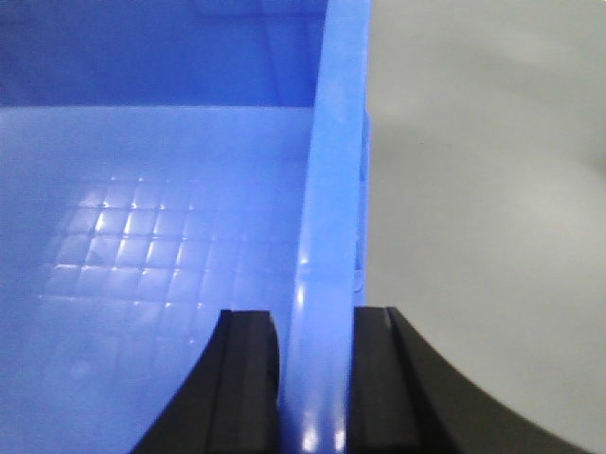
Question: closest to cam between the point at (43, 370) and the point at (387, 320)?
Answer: the point at (387, 320)

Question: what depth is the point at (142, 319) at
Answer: 27.8 cm

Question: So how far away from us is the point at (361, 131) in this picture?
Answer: 16.2 cm

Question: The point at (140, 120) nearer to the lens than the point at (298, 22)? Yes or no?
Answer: no

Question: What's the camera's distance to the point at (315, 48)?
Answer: 29.7 cm

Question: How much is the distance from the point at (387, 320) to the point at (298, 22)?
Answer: 22.0 cm

